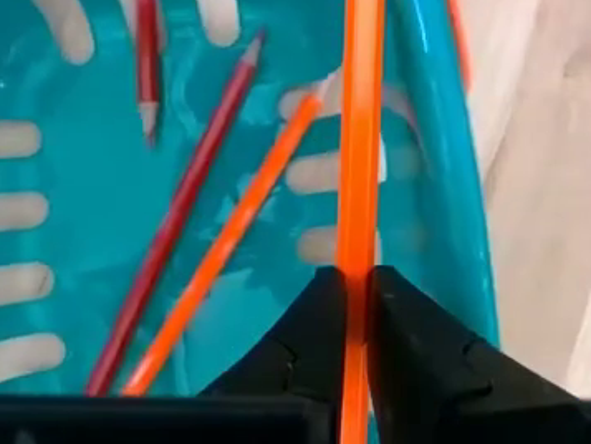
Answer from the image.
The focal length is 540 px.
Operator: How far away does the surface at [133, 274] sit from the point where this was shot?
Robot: 19.9 cm.
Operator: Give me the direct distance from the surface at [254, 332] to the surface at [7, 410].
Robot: 16.6 cm.
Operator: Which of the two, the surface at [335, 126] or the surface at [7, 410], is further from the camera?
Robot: The surface at [335, 126].
